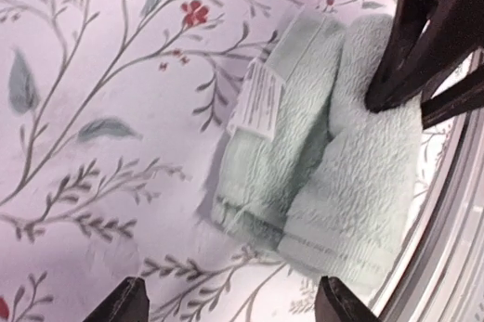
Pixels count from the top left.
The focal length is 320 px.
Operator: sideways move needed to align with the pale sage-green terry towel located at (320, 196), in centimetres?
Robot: right 3.4 centimetres
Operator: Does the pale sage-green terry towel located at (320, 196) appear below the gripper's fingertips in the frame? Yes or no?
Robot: no
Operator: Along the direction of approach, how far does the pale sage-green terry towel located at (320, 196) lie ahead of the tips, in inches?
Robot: 1.3 inches
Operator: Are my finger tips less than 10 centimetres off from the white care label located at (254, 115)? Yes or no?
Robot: yes
